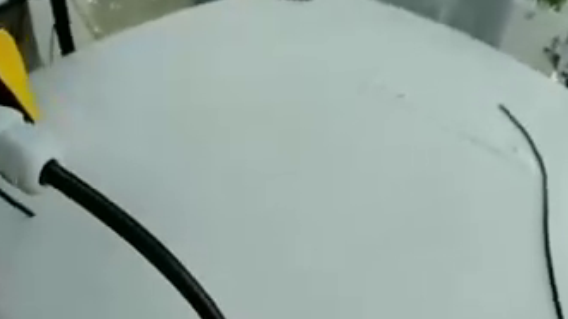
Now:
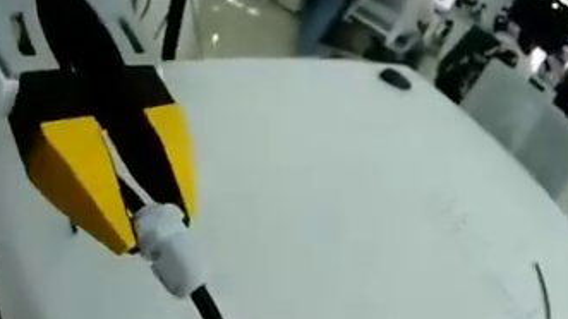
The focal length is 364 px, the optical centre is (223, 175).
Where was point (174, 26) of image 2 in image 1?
[64, 29]
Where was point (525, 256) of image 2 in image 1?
[487, 102]
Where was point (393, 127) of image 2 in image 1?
[307, 35]
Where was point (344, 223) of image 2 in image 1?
[282, 133]
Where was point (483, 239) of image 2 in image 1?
[436, 102]
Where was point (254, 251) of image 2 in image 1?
[197, 190]
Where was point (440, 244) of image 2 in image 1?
[392, 120]
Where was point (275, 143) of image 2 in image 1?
[188, 87]
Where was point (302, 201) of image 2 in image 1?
[232, 128]
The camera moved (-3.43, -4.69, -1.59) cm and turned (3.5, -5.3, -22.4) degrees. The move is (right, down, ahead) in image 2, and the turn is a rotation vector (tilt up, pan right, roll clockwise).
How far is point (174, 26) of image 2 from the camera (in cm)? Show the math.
In image 1: (64, 29)
Lens distortion: too large to triangulate
Estimated depth ≈ 73.7 cm
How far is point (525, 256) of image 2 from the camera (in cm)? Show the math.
In image 1: (487, 102)
Lens distortion: too large to triangulate
Estimated depth ≈ 49.5 cm
